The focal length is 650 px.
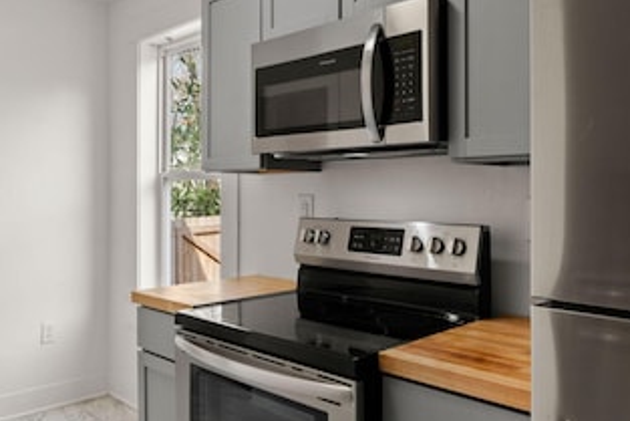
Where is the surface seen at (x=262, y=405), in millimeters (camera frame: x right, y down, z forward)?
(-149, 540, 1793)

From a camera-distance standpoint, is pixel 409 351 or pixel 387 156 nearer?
pixel 409 351

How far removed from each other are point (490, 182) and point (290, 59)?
0.75 m

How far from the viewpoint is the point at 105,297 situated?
3915mm

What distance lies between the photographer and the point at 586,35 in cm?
106

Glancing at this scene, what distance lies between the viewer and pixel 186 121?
11.7ft

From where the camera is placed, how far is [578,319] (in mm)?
1071

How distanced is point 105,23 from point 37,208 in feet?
3.98

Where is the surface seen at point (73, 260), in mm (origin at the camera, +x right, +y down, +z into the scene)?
(-1446, 299, 3751)

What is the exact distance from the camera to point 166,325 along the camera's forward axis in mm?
2282

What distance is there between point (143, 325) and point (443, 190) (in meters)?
1.20

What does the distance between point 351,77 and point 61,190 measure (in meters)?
2.39

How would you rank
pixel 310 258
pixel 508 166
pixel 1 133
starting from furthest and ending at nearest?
pixel 1 133 > pixel 310 258 > pixel 508 166

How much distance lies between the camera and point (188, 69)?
3551 mm

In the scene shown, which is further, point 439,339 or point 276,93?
point 276,93

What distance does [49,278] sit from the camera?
3.65 metres

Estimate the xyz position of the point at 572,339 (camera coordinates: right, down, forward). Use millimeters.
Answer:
(408, 205, 1078)

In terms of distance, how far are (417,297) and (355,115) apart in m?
0.61

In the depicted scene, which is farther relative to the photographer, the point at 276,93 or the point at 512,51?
the point at 276,93

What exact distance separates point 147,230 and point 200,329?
1782 millimetres

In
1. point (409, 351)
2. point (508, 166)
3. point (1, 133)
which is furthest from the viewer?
point (1, 133)

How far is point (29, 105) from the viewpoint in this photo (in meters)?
3.54

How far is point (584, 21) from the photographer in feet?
3.48
